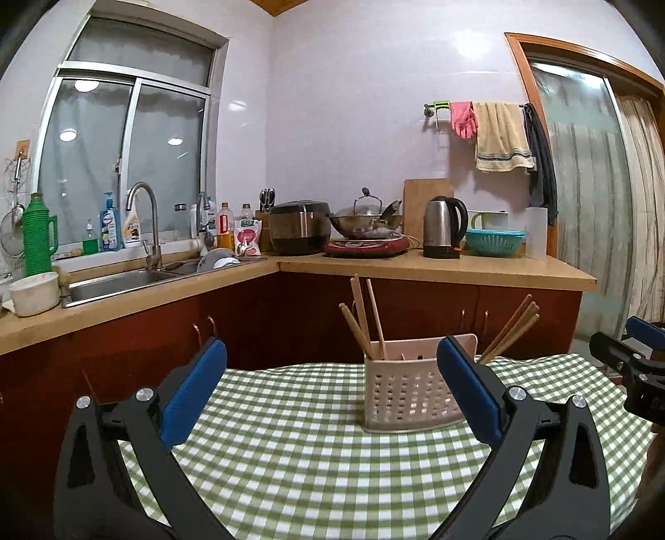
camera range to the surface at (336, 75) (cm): 128
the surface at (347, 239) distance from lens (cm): 108
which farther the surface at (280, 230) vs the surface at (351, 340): surface at (280, 230)
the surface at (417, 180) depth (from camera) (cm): 118
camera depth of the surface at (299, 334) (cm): 100
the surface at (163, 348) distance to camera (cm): 56
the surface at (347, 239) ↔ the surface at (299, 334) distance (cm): 44
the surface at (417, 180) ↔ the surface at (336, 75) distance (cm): 88
